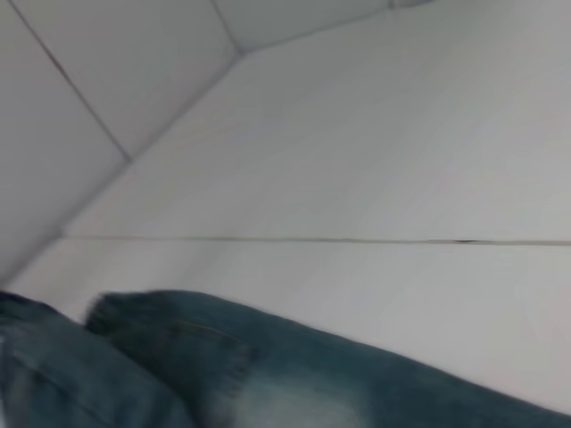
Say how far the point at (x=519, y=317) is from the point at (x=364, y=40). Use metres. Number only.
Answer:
0.721
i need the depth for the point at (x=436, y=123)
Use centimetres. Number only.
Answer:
60.7
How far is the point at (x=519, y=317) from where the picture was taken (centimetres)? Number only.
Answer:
35.0
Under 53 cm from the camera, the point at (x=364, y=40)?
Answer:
No
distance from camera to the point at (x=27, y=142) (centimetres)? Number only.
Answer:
88.8
